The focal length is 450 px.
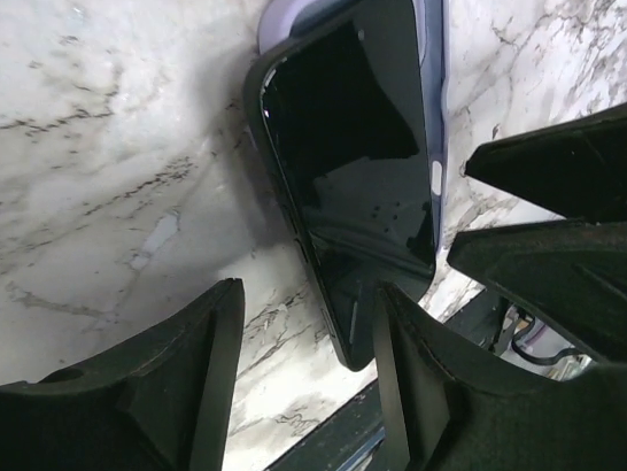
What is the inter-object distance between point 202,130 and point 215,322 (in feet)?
0.178

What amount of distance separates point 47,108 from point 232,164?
0.053 m

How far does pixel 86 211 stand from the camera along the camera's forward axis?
0.378 ft

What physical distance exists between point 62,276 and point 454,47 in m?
0.176

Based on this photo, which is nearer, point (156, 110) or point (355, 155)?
point (156, 110)

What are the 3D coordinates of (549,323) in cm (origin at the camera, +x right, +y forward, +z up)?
(7.7, 14.3, -2.9)

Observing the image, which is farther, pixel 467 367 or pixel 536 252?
pixel 536 252

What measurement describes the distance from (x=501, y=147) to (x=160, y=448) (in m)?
0.151

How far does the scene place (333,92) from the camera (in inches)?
5.08

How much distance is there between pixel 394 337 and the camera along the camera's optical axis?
0.103 meters

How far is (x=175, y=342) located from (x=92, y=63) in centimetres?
6.5

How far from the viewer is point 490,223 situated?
308 millimetres

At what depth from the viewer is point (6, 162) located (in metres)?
0.099

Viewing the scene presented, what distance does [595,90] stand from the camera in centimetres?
35.2

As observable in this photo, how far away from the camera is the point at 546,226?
5.15 inches

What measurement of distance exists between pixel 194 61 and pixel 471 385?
0.334ft

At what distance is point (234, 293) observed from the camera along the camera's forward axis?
13.3 centimetres

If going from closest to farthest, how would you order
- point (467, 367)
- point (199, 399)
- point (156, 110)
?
point (467, 367) < point (199, 399) < point (156, 110)

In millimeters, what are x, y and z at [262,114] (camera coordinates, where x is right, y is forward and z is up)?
(-13, 115, 31)

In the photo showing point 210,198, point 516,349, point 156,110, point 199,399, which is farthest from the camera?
point 516,349

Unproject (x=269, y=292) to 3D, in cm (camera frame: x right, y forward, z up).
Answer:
(-1.7, 17.7, -2.2)

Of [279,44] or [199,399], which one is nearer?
[199,399]

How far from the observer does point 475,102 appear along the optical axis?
0.747 feet
